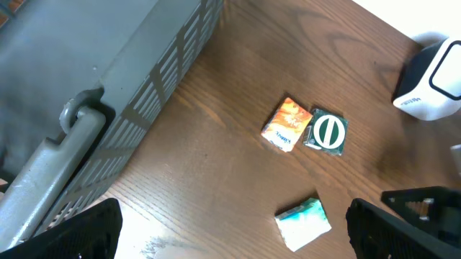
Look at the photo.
**Question:** What's the remaining forward stroke to the orange packet at (285, 126)?
1) 12.7 cm
2) 26.4 cm
3) 54.9 cm
**Answer:** 2

**Question:** Please say if the grey basket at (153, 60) is on the left or right of the tool.
1) right
2) left
**Answer:** 2

**Question:** Is the orange packet at (285, 126) positioned to the left or right of the gripper in this frame?
1) left
2) right
**Answer:** 2

**Question:** how much to move the arm left or right and up or down so it lines up with the teal packet at (303, 224)
1) left 10.8 cm, down 21.1 cm
2) left 10.8 cm, up 21.1 cm
3) right 10.8 cm, down 21.1 cm
4) right 10.8 cm, up 21.1 cm
**Answer:** 3

**Question:** How much approach distance remains between the fingertips and the grey basket?
1) 11.3 cm
2) 6.9 cm
**Answer:** 1

